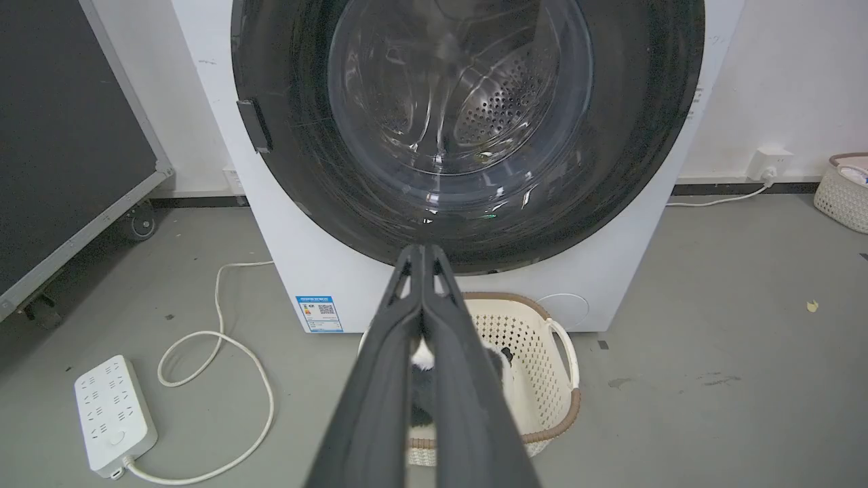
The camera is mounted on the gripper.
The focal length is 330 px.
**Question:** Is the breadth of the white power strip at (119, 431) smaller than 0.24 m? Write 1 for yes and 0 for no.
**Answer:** 1

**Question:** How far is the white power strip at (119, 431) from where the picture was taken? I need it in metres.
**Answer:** 0.547 m

